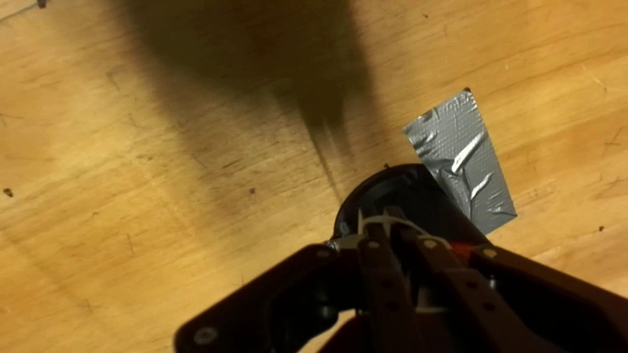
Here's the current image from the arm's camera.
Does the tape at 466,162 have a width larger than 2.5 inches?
Nope.
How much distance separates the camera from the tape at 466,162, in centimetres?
Estimated at 25.8 centimetres.
